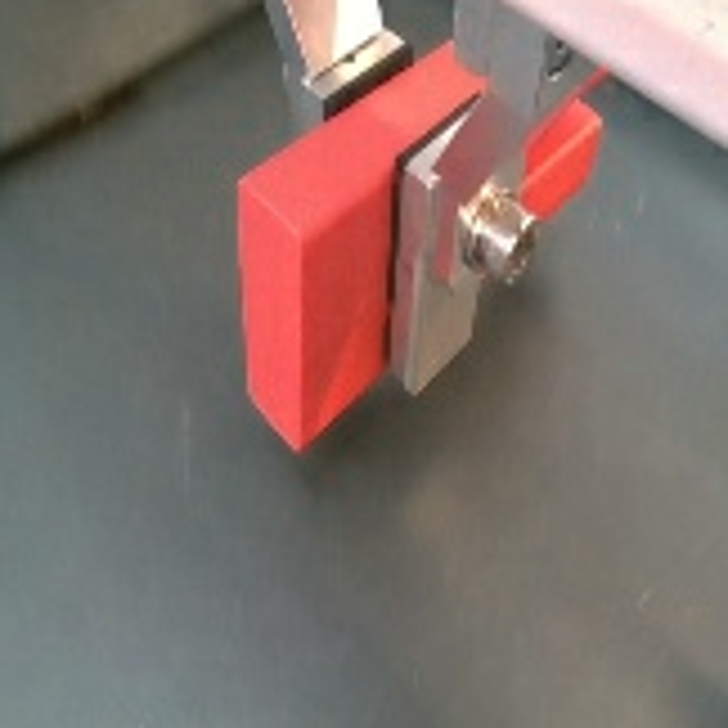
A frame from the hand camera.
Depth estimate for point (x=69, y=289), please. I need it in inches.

7.0

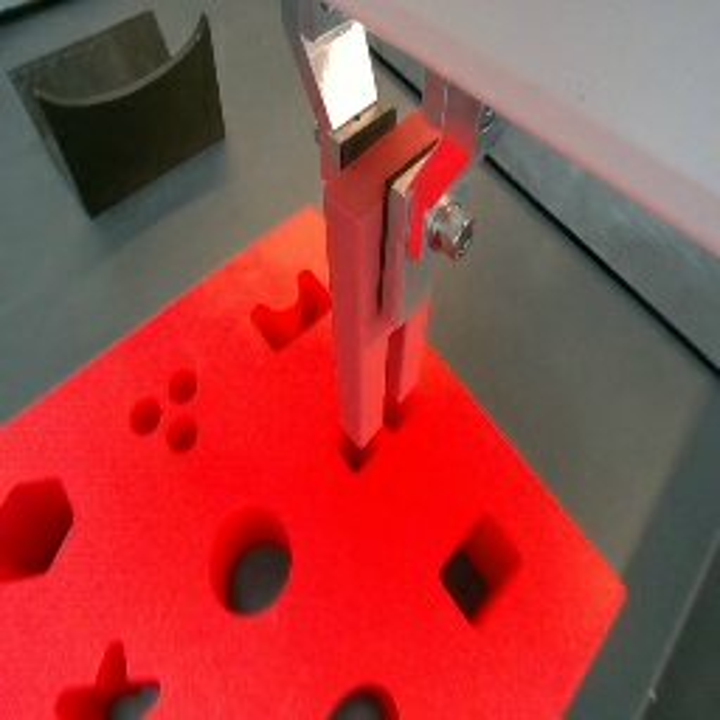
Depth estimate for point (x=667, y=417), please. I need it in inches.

11.4

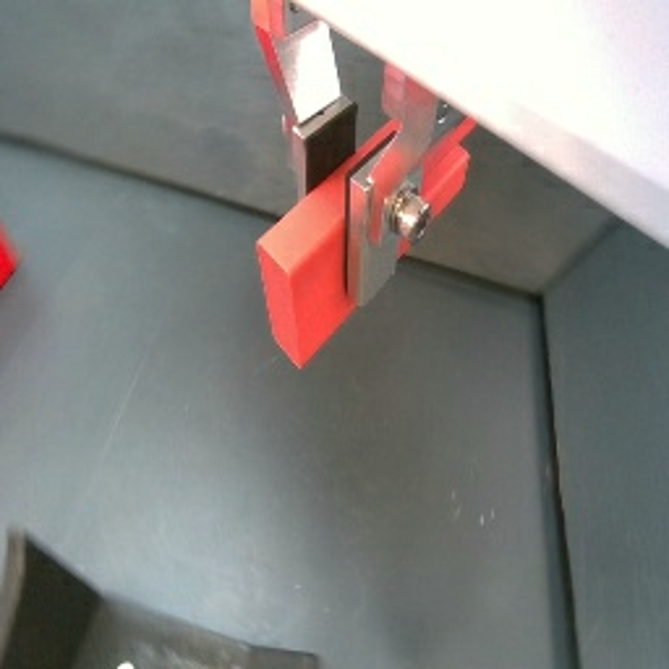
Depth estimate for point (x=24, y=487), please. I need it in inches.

8.2

